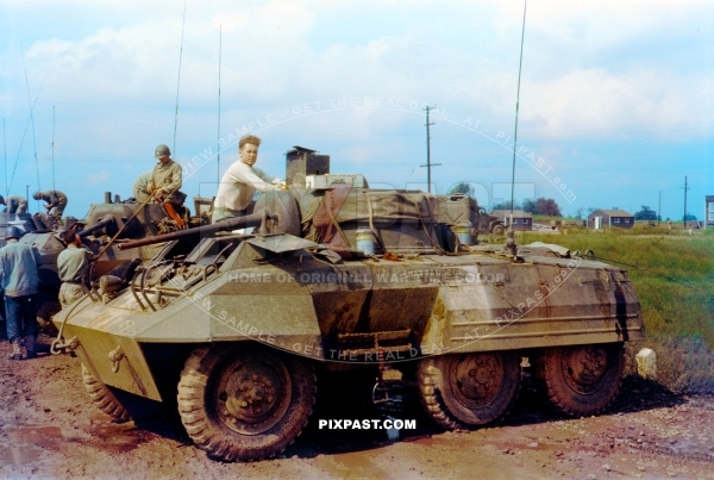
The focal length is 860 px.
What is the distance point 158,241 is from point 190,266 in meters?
0.48

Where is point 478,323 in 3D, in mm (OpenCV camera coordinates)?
(1116, 762, 7887)

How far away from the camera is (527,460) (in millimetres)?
7164

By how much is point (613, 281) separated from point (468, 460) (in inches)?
111

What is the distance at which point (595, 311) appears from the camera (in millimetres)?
8586

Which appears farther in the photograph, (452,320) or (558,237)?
(558,237)

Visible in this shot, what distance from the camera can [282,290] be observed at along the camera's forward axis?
7141 mm

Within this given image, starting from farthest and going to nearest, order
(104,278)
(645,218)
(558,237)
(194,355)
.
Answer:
1. (645,218)
2. (558,237)
3. (104,278)
4. (194,355)

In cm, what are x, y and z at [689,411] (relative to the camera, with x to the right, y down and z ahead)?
(344, 177, 890)

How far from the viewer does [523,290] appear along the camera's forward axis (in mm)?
8281

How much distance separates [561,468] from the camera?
274 inches

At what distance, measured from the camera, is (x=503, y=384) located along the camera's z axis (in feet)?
27.5

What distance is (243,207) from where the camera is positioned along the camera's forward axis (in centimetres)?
898

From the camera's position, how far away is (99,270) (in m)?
11.9

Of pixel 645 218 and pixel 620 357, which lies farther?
pixel 645 218

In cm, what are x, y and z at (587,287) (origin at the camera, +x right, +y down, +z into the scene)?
(231, 48, 866)

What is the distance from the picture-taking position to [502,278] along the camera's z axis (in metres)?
8.26

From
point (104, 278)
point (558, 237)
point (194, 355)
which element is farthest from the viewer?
point (558, 237)

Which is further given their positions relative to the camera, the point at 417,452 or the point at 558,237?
the point at 558,237

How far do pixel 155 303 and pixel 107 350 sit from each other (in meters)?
0.66

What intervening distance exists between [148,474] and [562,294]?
4239mm

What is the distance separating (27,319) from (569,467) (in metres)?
8.58

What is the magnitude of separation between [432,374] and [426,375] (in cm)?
6
